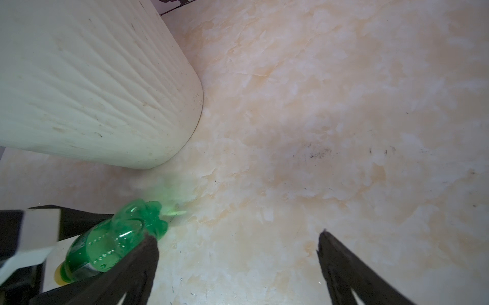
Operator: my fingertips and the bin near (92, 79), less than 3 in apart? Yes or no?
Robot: No
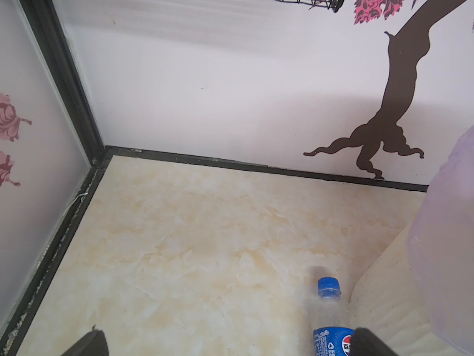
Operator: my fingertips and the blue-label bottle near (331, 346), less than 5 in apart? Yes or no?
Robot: No
